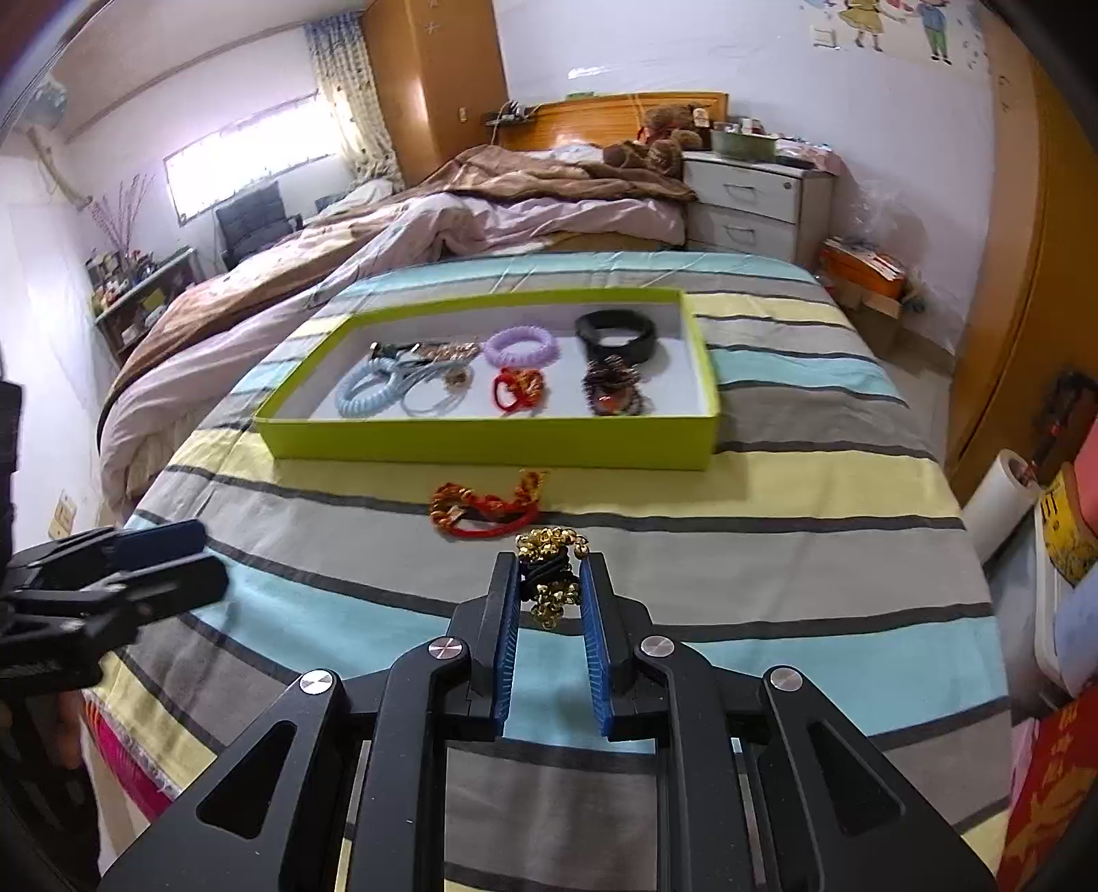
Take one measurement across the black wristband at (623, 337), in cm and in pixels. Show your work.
Actual size ≈ 5.1 cm
Endpoints: (578, 337), (655, 337)
Size in the image = 655 − 578 = 77 px
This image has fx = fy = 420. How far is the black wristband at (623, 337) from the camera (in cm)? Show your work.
Distance = focal length × actual size ÷ size in the image = 420 × 5.1 ÷ 77 = 27.8 cm
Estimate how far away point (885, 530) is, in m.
0.153
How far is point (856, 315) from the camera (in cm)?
108.0
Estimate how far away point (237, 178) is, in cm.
174.7
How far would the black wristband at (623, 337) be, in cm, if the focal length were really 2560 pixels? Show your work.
Distance = focal length × actual size ÷ size in the image = 2560 × 5.1 ÷ 77 = 169.6 cm
